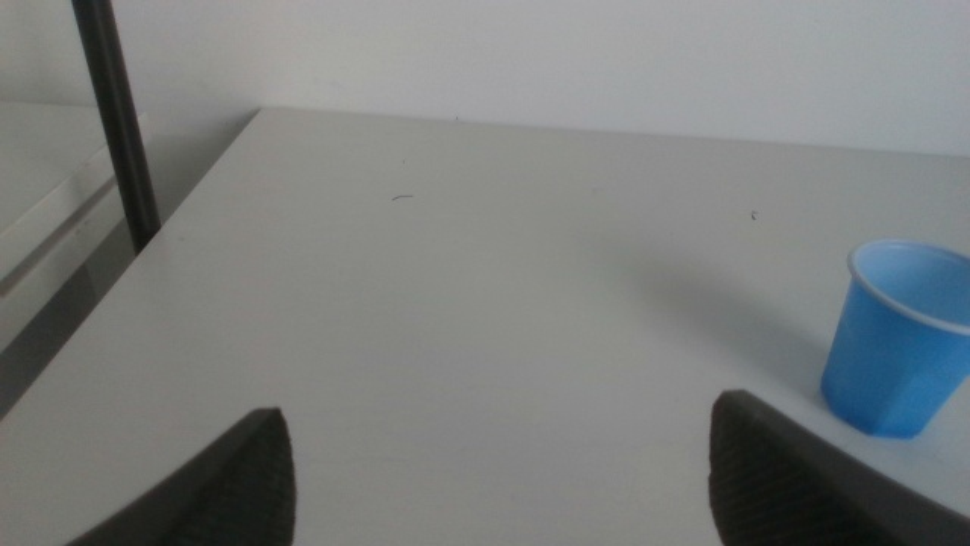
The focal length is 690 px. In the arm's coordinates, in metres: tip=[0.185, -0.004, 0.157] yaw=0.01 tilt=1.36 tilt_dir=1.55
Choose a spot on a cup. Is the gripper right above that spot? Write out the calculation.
Cup: pixel (898, 337)
Where the gripper would land: below the picture
Gap right in the picture ≈ 0.183 m
Gap up in the picture ≈ 0.148 m
Picture right, in the arm's axes = (cos(yaw), sin(yaw)) = (cos(0.01), sin(0.01)) = (1.000, 0.010)
Picture up, in the arm's axes = (-sin(yaw), cos(yaw)) = (-0.010, 1.000)
Move = gap right × picture right + gap up × picture up = 0.183 × (1.000, 0.010) + 0.148 × (-0.010, 1.000) = (0.182, 0.150) m
New position = tip + move = (0.185, -0.004) + (0.182, 0.150) = (0.367, 0.146) m
Distance to move = √(0.182² + 0.150²) = 0.236 m
Lined up (within 0.02 m)? 0.236 ≥ 0.02, so no
